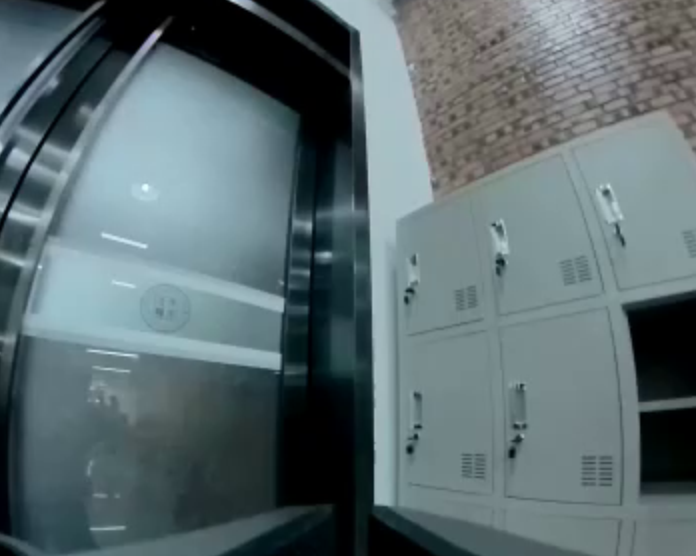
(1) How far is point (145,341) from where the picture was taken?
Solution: around 65.1 cm
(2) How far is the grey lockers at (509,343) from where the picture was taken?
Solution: around 68.6 cm
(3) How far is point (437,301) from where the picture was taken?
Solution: around 88.1 cm
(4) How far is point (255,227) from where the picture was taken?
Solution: around 99.1 cm
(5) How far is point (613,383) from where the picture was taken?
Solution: around 48.5 cm
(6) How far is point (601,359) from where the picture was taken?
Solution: around 52.2 cm
